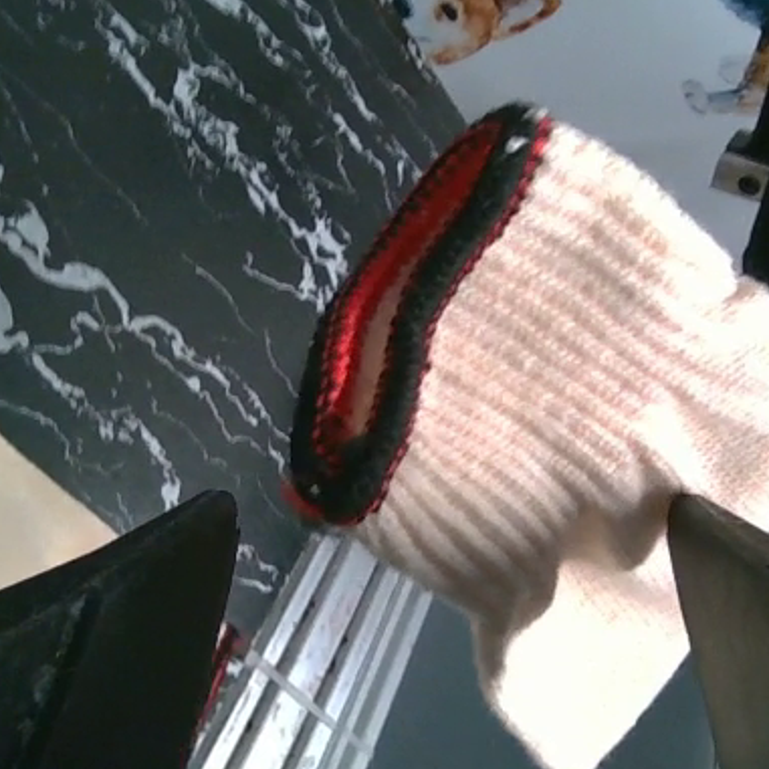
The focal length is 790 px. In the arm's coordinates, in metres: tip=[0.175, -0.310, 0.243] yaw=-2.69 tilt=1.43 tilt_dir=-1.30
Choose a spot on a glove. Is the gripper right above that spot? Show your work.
Glove: pixel (543, 362)
Going straight down, the gripper lands at: (450, 509)
Offset right in the picture ~ -0.013 m, after correcting for the viewing angle (in raw pixels, the point is right of the landing spot)
Offset up in the picture ~ 0.016 m
Picture right, in the arm's axes = (cos(yaw), sin(yaw)) = (cos(-2.69), sin(-2.69)) = (-0.900, -0.436)
Picture up, in the arm's axes = (-sin(yaw), cos(yaw)) = (0.436, -0.900)
Move = offset right * picture right + offset up * picture up = -0.013 * (-0.900, -0.436) + 0.016 * (0.436, -0.900) = (0.019, -0.009) m
New position = tip + move = (0.175, -0.310) + (0.019, -0.009) = (0.194, -0.319) m
Length of the move = sqrt(0.019**2 + (-0.009)**2) = 0.021 m
Lined up (within 0.02 m)? 0.021 >= 0.02, so no
